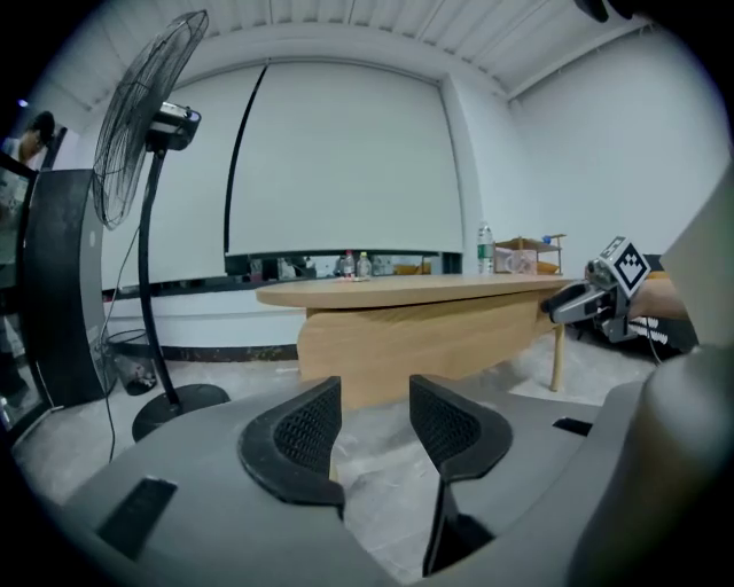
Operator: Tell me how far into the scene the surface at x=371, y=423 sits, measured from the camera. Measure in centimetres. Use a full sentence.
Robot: Looking through the camera, the surface at x=371, y=423 is about 47.3 cm away.
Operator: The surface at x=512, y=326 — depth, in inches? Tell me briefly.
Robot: The depth of the surface at x=512, y=326 is 9.2 in.
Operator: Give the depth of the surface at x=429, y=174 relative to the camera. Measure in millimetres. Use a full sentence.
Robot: In camera coordinates, the surface at x=429, y=174 has a depth of 1174 mm.
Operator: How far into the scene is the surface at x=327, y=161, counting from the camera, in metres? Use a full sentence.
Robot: The surface at x=327, y=161 appears at a camera distance of 0.975 m.
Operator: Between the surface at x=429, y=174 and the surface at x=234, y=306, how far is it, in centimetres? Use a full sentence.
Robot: The segment joining the surface at x=234, y=306 and the surface at x=429, y=174 has a length of 161.0 cm.
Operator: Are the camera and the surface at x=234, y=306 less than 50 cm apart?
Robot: no
